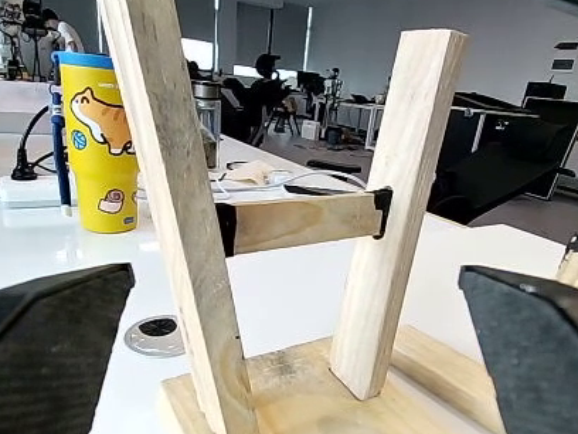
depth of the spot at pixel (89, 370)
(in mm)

77 mm

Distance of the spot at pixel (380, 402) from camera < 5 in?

nope

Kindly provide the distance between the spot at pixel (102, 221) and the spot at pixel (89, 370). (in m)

0.503 m

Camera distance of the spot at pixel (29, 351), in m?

0.062 m

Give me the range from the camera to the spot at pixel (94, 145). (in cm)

50.9 cm

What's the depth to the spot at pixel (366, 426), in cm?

23.2 cm

